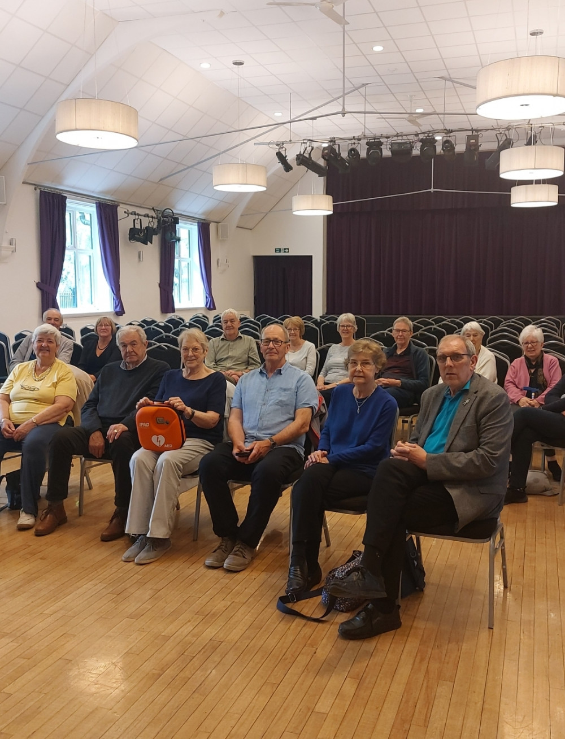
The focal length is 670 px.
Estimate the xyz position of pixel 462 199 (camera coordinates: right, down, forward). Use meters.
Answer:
(4.03, -3.82, 15.03)

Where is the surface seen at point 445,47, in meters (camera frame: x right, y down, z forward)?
(2.18, -4.31, 8.98)

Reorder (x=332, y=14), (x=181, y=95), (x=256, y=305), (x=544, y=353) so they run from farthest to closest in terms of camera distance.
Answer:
(x=256, y=305)
(x=181, y=95)
(x=332, y=14)
(x=544, y=353)

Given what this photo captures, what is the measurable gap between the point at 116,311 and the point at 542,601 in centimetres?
1015

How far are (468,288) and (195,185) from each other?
668 cm

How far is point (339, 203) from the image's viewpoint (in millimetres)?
15766

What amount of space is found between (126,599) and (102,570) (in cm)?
41

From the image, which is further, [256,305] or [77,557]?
[256,305]

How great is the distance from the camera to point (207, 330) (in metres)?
9.00

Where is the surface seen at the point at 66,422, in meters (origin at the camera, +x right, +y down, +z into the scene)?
(-1.46, 0.36, 4.54)

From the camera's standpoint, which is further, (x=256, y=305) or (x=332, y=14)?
(x=256, y=305)

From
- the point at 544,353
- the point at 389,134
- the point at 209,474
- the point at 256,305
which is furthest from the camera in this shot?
the point at 256,305

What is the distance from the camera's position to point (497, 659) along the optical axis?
2736 mm

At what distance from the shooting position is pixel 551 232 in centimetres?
1486

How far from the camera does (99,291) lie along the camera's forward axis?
1227 centimetres

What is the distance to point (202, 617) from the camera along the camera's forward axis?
3104 millimetres

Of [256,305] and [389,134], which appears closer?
[389,134]

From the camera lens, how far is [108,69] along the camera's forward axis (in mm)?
8859

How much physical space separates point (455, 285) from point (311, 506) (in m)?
13.3

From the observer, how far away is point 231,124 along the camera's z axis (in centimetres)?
1241

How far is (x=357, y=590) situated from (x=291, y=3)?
17.7 feet

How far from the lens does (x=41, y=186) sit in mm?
10352

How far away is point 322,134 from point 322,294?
400 centimetres
